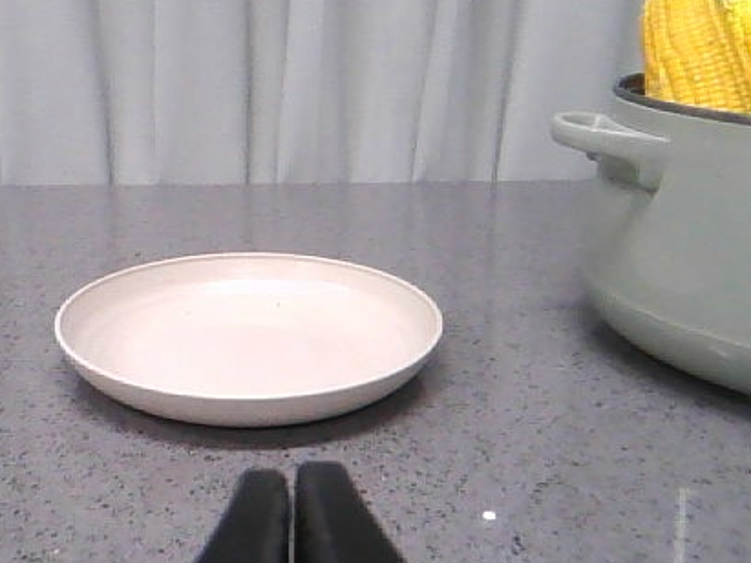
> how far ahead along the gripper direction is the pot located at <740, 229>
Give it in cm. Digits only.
27.4
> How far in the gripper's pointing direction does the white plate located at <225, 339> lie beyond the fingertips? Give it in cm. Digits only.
34.3
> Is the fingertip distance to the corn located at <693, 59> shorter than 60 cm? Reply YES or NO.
YES
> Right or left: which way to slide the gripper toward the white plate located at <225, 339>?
left
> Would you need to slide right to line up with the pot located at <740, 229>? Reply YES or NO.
YES
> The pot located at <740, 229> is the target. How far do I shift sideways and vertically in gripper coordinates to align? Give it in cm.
right by 20.0, down by 4.5
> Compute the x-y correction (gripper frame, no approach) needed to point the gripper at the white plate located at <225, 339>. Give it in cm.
left by 2.9, down by 12.6
